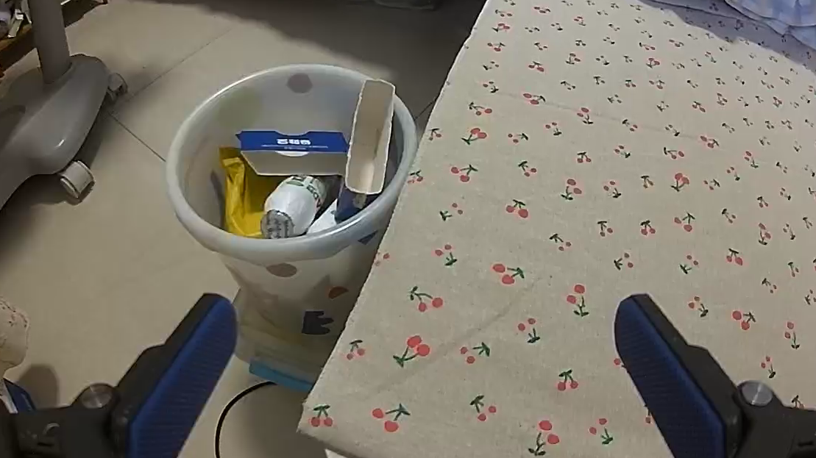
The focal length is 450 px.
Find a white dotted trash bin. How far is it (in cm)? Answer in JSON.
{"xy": [297, 285], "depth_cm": 30.3}
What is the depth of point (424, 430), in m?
0.176
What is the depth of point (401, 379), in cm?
19.4
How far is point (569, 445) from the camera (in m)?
0.169
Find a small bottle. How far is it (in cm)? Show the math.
Location: (293, 205)
Edges: (271, 193), (312, 220)
Apparent span = sqrt((312 - 271)^2 + (220 - 193)^2) = 49 px
True span ≈ 3.6 cm
Distance = focal length * true span / apparent span = 450 * 3.6 / 49 = 33.1 cm
